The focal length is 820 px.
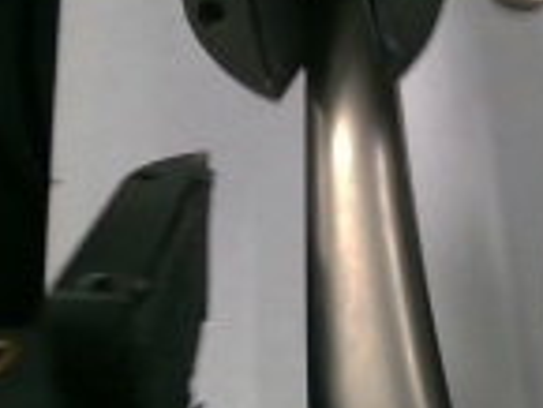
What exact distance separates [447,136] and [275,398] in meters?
0.058

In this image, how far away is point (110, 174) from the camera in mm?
174

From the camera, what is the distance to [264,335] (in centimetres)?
15.3

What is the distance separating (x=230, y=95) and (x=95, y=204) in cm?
3.6

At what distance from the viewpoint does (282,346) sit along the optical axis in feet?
0.497

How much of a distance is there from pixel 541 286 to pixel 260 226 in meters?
0.054

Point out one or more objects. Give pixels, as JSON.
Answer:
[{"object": "handle", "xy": [365, 361]}]

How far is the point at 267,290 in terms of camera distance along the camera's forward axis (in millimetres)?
156

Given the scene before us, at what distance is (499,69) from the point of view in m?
0.156

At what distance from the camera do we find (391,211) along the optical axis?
0.094 metres

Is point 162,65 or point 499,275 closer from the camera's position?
point 499,275

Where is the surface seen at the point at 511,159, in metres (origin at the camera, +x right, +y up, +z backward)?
(0.045, 0.008, -0.150)

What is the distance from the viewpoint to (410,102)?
0.523 feet

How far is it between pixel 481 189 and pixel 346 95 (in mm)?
60

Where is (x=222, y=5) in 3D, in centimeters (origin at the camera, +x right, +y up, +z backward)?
(-0.6, 2.3, -9.5)

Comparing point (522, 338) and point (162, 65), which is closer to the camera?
point (522, 338)

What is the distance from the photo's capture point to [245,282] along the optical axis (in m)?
0.158
